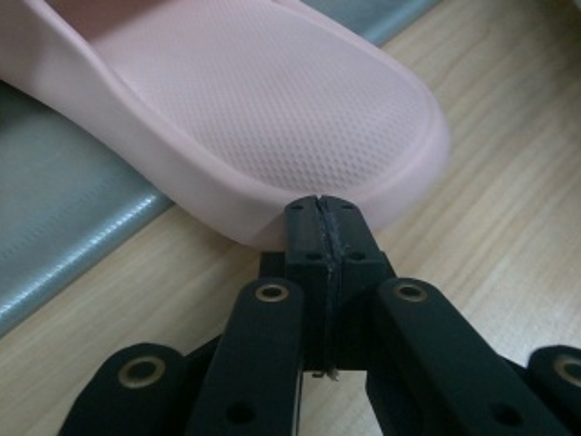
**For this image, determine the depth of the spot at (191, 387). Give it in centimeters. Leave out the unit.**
6.0

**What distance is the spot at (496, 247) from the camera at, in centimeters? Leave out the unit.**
14.9

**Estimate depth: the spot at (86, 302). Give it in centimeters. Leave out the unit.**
13.3

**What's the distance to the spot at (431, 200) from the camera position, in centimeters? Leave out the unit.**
15.8

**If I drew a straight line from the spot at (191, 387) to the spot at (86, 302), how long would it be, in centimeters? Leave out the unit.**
9.2

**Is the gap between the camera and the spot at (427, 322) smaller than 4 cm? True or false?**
False.

